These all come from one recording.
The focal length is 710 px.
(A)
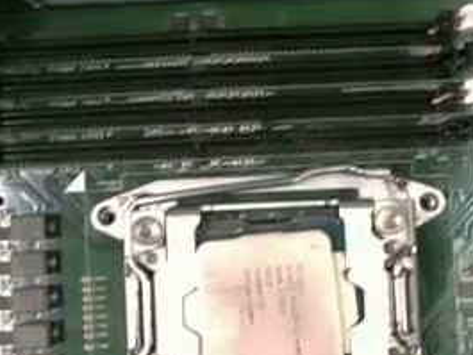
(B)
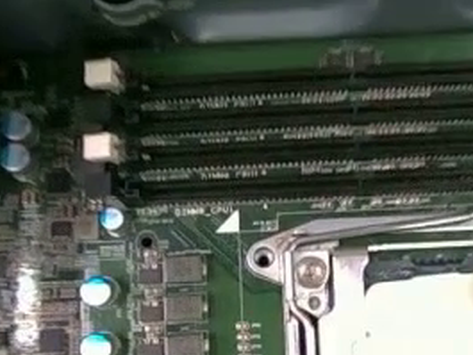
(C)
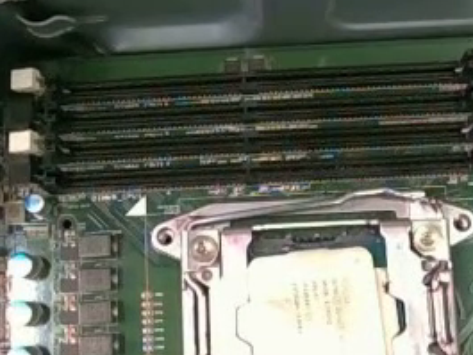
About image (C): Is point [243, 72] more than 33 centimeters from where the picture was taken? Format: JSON {"result": false}
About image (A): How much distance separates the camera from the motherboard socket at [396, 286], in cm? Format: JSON {"result_cm": 19.9}
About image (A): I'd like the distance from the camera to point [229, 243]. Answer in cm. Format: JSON {"result_cm": 19.8}
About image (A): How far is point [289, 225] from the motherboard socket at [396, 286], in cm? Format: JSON {"result_cm": 3.5}
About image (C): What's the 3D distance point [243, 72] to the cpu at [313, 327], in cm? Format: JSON {"result_cm": 8.5}
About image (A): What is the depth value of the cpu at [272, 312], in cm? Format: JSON {"result_cm": 19.6}
